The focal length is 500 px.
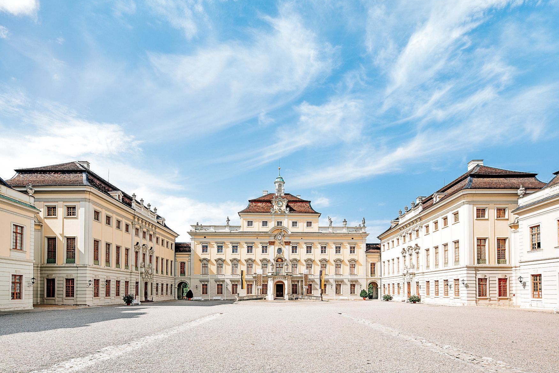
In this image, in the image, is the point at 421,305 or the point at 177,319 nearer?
the point at 177,319

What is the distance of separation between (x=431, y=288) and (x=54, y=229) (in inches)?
1261

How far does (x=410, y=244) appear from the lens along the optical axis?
53580 mm

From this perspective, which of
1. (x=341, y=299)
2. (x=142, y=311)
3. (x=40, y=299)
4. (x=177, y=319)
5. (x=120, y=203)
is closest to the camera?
(x=177, y=319)

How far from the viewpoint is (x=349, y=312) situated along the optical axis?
93.9 ft

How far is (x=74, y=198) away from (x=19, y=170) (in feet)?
17.8

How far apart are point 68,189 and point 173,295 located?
33.7m

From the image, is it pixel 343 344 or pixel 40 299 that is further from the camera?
pixel 40 299

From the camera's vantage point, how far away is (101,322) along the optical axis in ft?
64.1

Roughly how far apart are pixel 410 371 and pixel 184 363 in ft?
14.1

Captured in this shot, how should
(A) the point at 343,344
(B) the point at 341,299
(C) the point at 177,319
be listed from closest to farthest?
(A) the point at 343,344, (C) the point at 177,319, (B) the point at 341,299

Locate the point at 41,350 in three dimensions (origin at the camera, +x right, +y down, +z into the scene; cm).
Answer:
(-536, 369, 1138)

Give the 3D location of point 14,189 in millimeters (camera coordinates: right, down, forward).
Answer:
(-15614, 191, 29825)

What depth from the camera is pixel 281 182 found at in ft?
246

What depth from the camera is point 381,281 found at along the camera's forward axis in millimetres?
69662

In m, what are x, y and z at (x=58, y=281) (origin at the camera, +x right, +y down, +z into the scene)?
(-15.77, 6.78, 36.06)

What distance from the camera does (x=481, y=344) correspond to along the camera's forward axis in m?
12.9

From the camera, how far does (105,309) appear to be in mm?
30695

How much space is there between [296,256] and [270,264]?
151 inches

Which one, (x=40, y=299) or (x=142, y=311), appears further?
(x=40, y=299)

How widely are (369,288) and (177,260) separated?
26938 millimetres

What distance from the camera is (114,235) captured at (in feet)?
139

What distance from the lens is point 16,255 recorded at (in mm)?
29755
